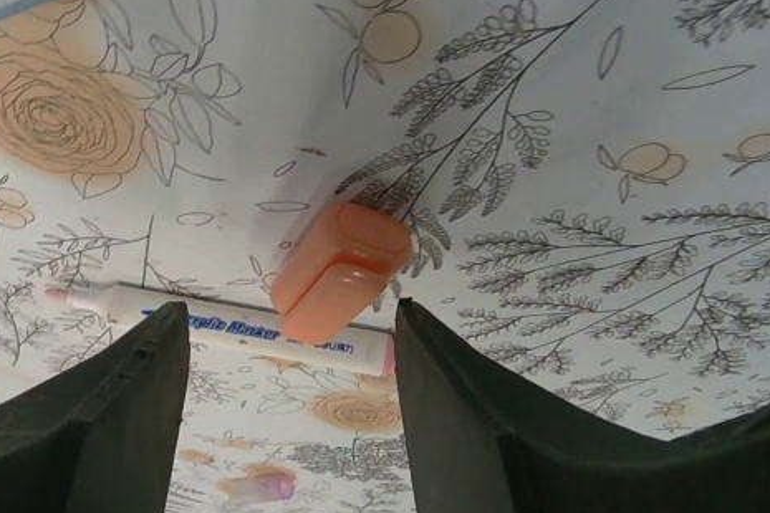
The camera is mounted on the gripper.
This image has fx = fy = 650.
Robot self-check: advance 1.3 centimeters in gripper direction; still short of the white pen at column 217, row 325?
Yes
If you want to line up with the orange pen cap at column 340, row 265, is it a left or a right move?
Right
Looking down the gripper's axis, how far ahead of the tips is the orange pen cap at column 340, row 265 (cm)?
0.9 centimeters
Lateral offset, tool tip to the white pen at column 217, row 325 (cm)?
2.3 centimeters to the left
